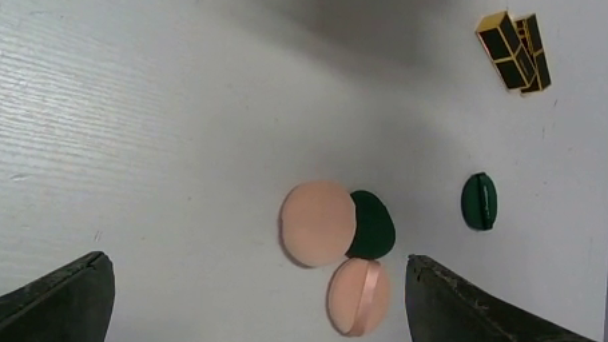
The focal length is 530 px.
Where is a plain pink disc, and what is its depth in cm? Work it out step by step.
Position in the image: (317, 214)
Opposite edges: (318, 182), (318, 265)
Size in pixels = 265 - 182 = 83 px
True size: about 5.7 cm
Depth = focal length * true size / size in pixels = 530 * 5.7 / 83 = 36.4 cm
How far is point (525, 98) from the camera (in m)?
0.539
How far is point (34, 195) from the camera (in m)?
0.262
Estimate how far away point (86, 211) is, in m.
0.277
